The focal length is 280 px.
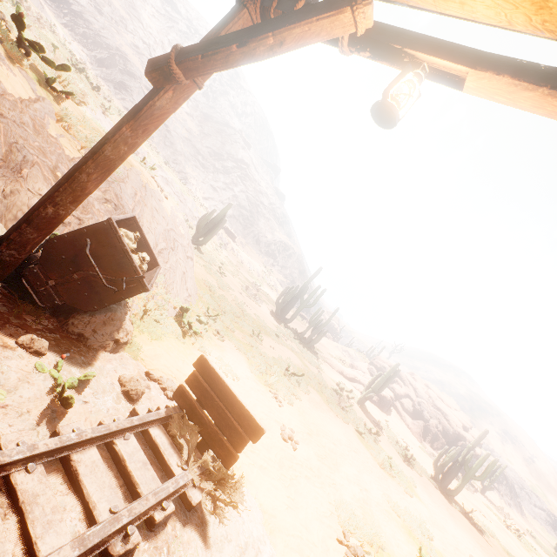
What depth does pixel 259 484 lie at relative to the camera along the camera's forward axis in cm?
434

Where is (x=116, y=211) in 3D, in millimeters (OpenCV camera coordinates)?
(-3096, -1287, 5312)

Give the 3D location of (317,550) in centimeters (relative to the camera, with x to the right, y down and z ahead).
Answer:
(56, 390, 400)

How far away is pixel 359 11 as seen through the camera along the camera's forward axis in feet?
7.02

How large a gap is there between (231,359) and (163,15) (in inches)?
3461

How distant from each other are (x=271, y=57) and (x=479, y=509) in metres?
25.6

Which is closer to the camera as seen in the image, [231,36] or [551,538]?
[231,36]

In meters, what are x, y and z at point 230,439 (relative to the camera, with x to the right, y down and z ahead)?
(-0.54, 1.79, 3.09)

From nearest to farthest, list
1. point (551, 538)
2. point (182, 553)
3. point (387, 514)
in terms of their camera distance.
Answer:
1. point (182, 553)
2. point (387, 514)
3. point (551, 538)

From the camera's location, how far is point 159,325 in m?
5.57

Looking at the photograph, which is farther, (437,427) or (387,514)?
(437,427)

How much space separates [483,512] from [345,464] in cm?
1771

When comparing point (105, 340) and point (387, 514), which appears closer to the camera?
point (105, 340)

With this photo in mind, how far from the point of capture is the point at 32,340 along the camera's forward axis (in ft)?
9.05

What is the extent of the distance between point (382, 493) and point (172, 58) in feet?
34.4

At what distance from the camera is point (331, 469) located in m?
6.75

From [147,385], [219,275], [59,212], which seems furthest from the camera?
[219,275]

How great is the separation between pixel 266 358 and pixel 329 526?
232 inches

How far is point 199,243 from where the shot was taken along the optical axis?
19.9 metres

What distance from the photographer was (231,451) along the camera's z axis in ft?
10.0

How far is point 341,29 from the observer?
2297 millimetres

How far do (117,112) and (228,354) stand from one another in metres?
26.9

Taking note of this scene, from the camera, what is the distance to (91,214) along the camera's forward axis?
4.68 meters
